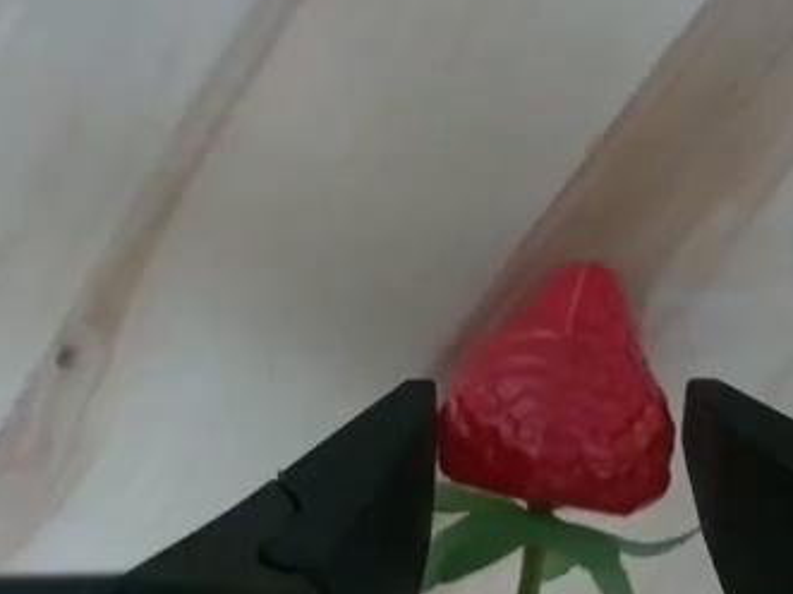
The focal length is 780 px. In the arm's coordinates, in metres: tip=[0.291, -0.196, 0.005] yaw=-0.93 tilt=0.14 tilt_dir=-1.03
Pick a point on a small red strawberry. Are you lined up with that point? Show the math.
Small red strawberry: at (559, 417)
Where the gripper would land: (566, 419)
Gap right in the image ≈ -0.005 m
Gap up in the image ≈ 0.009 m
Image right, in the arm's axes = (cos(yaw), sin(yaw)) = (cos(-0.93), sin(-0.93)) = (0.598, -0.802)
Image up, in the arm's axes = (-sin(yaw), cos(yaw)) = (0.802, 0.598)
Move = gap right · image right + gap up · image up = -0.005 · (0.598, -0.802) + 0.009 · (0.802, 0.598) = (0.004, 0.009) m
Goal = tip + move = (0.291, -0.196) + (0.004, 0.009) = (0.295, -0.187) m
Distance to move = √(0.004² + 0.009²) = 0.010 m
Lined up (within 0.02 m)? 0.010 < 0.02, so yes
